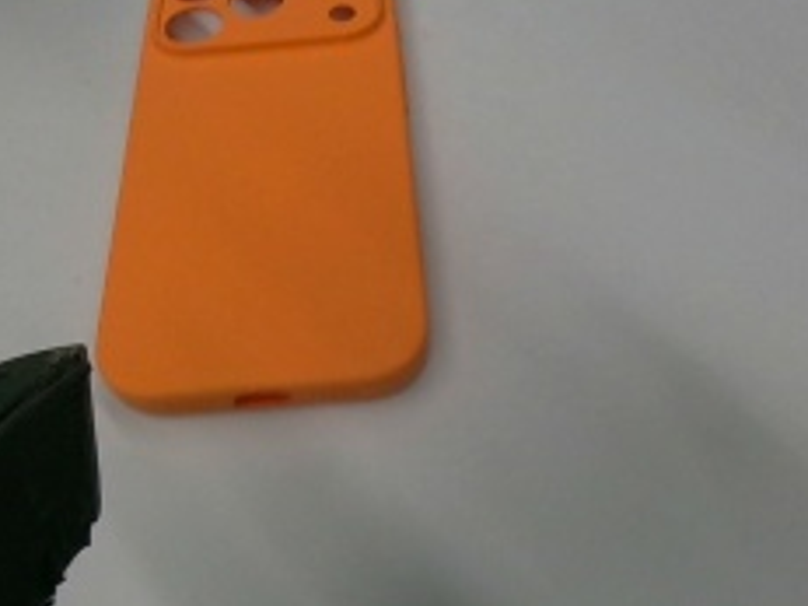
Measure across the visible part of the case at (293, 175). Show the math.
Real size ≈ 7.5 cm
Opposite edges: (120, 189), (412, 166)
Size in the image = √((412 − 120)² + (189 − 166)²) = 293 px
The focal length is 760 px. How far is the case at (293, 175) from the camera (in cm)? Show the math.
Depth = focal length × real size / size in the image = 760 × 7.5 / 293 = 19.5 cm
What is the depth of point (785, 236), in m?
0.188
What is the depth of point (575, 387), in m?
0.171
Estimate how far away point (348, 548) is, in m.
0.156
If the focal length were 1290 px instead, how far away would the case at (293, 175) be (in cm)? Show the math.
Depth = focal length × real size / size in the image = 1290 × 7.5 / 293 = 33.0 cm
